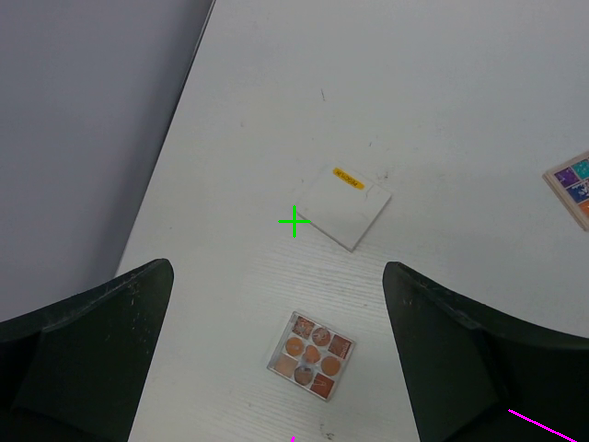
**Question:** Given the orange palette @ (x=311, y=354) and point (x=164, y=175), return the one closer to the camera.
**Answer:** The orange palette @ (x=311, y=354)

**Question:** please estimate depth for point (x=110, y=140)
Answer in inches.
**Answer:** Approximately 17.1in

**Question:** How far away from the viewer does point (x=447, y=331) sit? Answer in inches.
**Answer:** Approximately 3.5in

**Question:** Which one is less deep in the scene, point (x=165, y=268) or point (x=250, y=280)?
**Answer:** Point (x=165, y=268)

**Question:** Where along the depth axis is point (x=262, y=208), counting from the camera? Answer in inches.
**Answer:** Approximately 16.6in

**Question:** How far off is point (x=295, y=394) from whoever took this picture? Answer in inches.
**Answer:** Approximately 14.2in

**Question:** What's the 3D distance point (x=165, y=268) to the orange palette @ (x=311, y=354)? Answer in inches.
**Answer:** Approximately 10.2in

